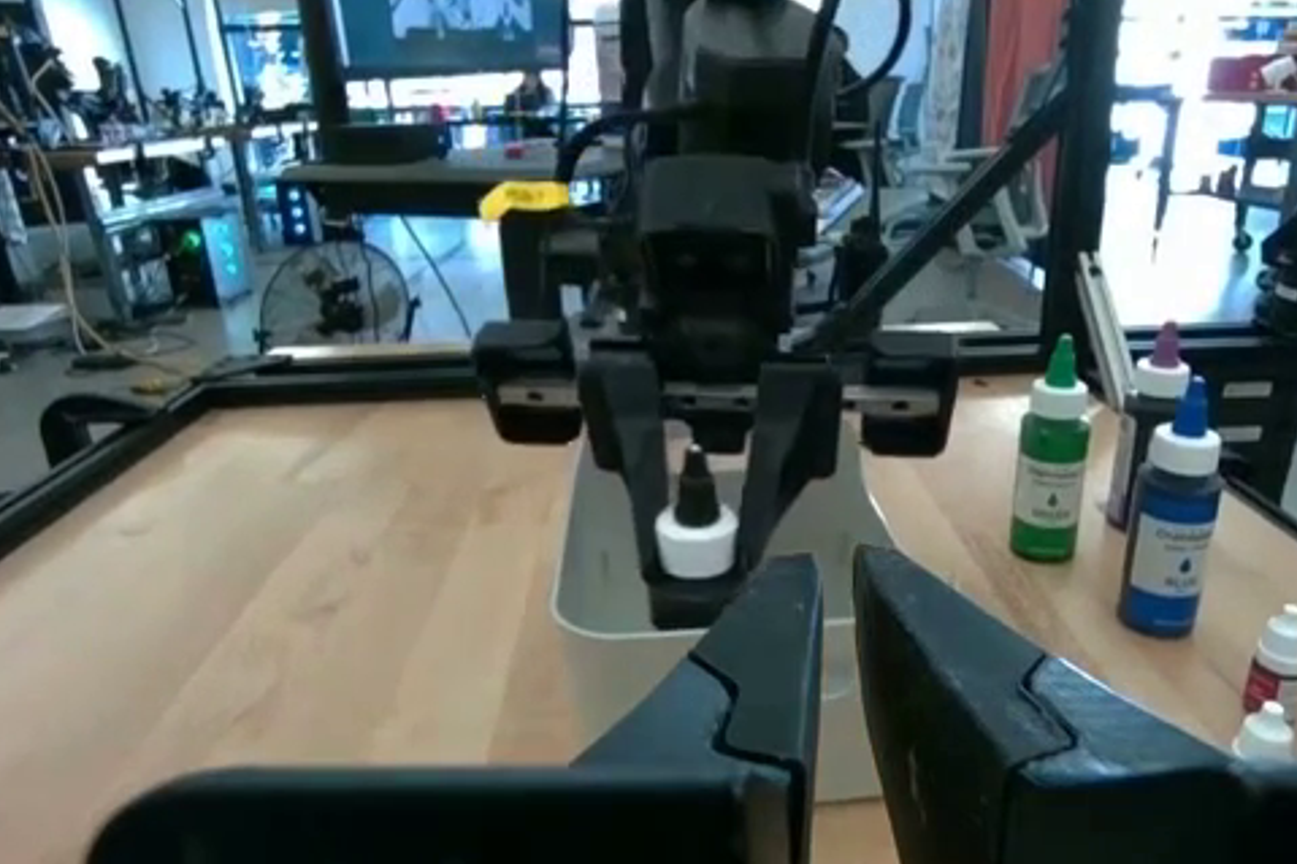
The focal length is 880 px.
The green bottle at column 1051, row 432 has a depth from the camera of 0.45 meters.
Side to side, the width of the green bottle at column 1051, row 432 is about 0.03 meters.
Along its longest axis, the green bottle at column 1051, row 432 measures 0.12 meters.
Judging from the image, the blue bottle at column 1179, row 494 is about 0.12 meters long.
